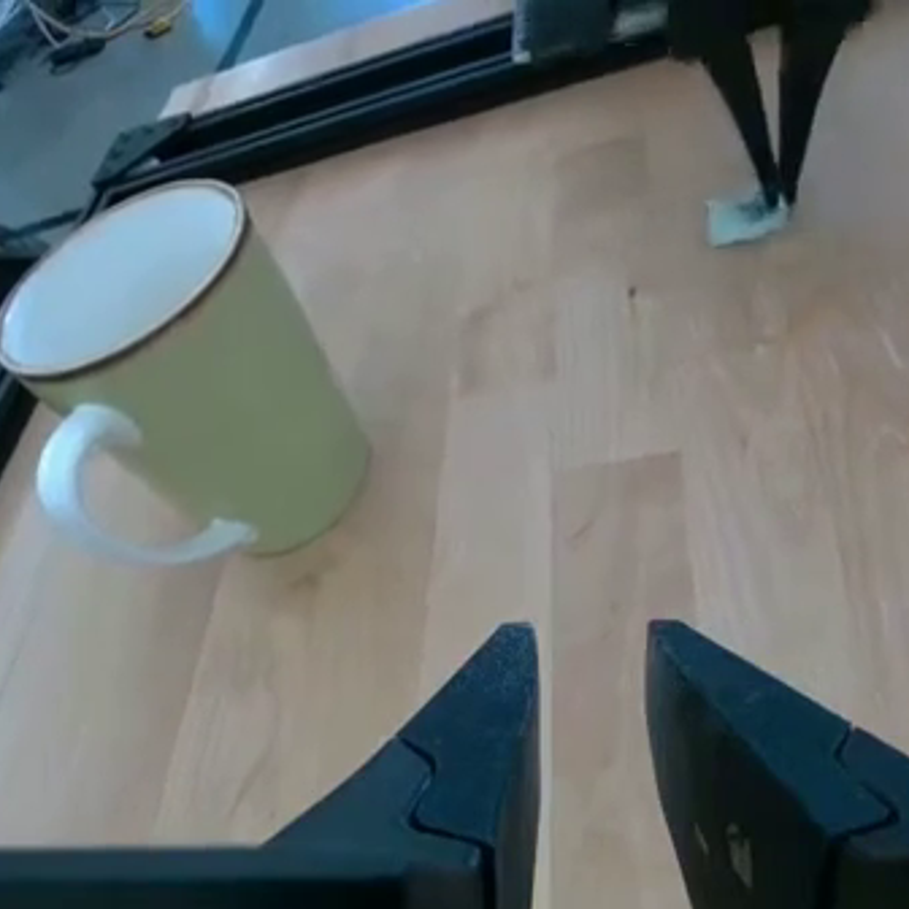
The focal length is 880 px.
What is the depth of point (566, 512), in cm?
31.8
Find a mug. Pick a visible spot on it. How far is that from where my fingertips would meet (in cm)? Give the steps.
Where the fingertips would meet: pixel (583, 649), depth ≈ 11.0 cm
Mug: pixel (155, 336), depth ≈ 26.1 cm
Forward = object depth − fingertip depth = 26.1 − 11.0 = 15.1 cm
Right of the fingertips ≈ -11.4 cm
Down from the fingertips ≈ -6.7 cm
Total distance = √(forward² + right² + down²) = √(15.1² + (-11.4)² + (-6.7)²) = 20.1 cm
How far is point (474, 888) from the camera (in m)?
0.053
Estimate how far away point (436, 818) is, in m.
0.061
